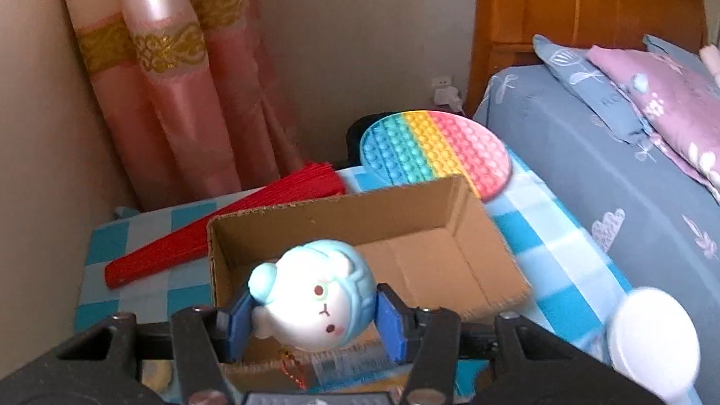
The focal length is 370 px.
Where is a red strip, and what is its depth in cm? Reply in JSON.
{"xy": [314, 181], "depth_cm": 40.5}
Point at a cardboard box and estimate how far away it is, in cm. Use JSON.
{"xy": [430, 240], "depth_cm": 35.2}
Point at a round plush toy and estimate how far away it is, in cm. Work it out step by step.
Pixel: (316, 299)
Endpoints: (258, 302), (376, 289)
Span in pixels = sqrt((376 - 258)**2 + (302 - 289)**2) = 119 px
Physical span ~ 4.3 cm
Depth = focal length * physical span / span in pixels = 370 * 4.3 / 119 = 13.4 cm
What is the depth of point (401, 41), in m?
1.05
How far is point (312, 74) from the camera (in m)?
1.06
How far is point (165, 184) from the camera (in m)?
0.56
